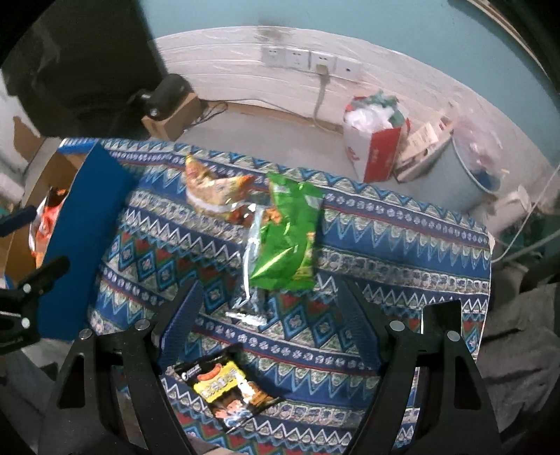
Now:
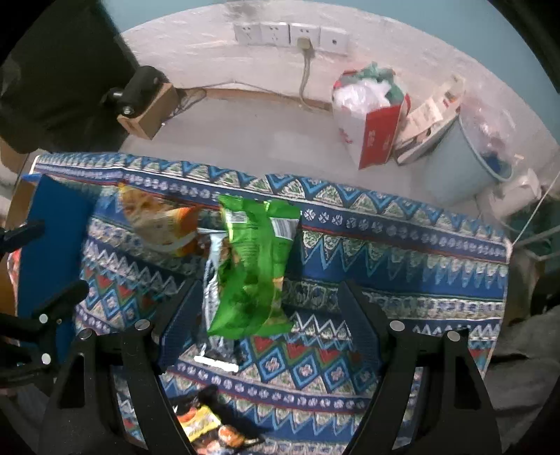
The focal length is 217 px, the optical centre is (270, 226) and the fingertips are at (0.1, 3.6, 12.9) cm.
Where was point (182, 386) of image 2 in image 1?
[207, 346]
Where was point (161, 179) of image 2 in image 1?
[210, 163]
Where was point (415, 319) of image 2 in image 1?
[413, 287]
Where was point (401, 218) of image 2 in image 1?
[398, 204]
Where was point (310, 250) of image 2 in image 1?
[330, 223]
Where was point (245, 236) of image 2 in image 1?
[287, 201]
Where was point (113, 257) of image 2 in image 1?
[155, 224]
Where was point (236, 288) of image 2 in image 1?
[277, 242]
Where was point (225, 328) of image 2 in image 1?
[262, 278]
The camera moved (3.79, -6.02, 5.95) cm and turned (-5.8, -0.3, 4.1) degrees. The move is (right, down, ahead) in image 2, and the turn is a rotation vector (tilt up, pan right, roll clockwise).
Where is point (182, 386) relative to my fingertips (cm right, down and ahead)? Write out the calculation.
Same point in image 1: (207, 346)
Lens distortion: too large to triangulate
Depth by eye ≈ 19.3 cm
Right of the camera ≈ -10.7 cm
Down from the camera ≈ 19.5 cm
Offset = (right, down, depth) − fingertips = (-10.7, 19.5, 19.3) − (0.1, 3.6, 12.9) = (-10.8, 15.9, 6.4) cm
Between the fingers? no
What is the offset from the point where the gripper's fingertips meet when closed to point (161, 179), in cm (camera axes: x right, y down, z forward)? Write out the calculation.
Same point in image 1: (210, 163)
Lens distortion: too large to triangulate
Depth by eye ≈ 23.5 cm
Right of the camera ≈ -13.3 cm
Down from the camera ≈ -5.7 cm
Offset = (right, down, depth) − fingertips = (-13.3, -5.7, 23.5) − (0.1, 3.6, 12.9) = (-13.4, -9.3, 10.6) cm
Between the fingers? no
